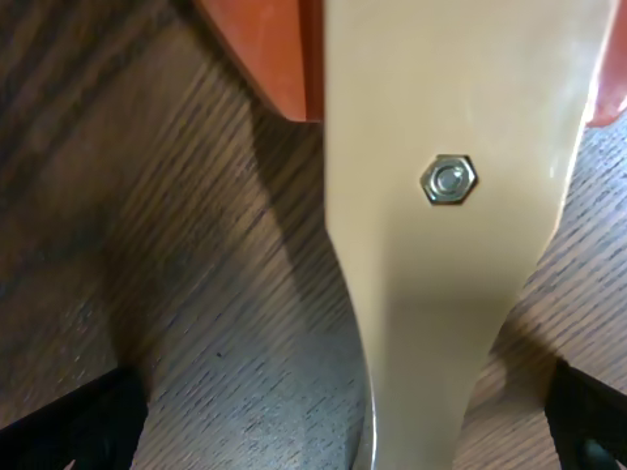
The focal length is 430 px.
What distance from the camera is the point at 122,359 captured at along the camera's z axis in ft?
0.320

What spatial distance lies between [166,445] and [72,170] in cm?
7.2

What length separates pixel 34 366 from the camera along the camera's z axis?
0.100m

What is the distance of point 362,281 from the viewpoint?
6.5 centimetres

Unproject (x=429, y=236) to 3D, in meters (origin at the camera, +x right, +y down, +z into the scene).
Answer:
(0.017, 0.000, 0.061)

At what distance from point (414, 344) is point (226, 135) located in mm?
48

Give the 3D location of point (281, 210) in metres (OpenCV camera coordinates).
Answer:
(-0.006, -0.004, 0.079)

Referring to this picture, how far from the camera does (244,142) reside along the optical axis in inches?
2.91

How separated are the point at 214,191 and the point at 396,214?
35 millimetres

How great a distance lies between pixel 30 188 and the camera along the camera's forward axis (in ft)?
0.264

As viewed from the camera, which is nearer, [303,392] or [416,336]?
[416,336]

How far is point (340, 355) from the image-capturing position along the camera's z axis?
0.093 meters

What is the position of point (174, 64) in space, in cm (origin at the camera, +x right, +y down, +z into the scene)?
(-2.2, -2.7, 6.9)

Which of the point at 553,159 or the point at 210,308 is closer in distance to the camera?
the point at 553,159

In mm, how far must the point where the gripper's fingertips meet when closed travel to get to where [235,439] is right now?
33

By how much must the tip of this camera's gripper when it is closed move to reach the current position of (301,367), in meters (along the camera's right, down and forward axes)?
(-0.009, -0.005, 0.001)

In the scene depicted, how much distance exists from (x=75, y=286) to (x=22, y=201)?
0.063 feet

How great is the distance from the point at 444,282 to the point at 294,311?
0.035 metres

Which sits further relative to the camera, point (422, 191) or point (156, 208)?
point (156, 208)

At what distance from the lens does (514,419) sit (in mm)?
99

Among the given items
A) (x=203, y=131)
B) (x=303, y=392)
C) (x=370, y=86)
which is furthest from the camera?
(x=303, y=392)

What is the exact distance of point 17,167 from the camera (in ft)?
0.259

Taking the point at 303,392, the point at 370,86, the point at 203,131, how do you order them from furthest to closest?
1. the point at 303,392
2. the point at 203,131
3. the point at 370,86

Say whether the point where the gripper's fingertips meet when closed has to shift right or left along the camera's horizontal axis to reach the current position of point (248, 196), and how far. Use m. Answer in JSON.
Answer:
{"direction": "left", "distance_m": 0.018}

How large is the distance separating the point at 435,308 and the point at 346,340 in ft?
0.097

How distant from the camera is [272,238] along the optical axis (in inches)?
3.21
